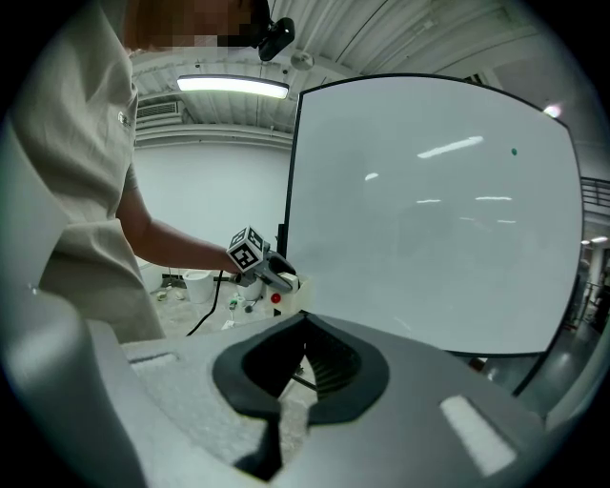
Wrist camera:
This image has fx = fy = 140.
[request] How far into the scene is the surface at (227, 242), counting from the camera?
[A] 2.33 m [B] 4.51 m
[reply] A
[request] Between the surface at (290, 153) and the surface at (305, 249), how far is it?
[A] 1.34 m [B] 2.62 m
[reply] B
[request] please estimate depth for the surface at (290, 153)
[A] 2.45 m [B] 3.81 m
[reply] A
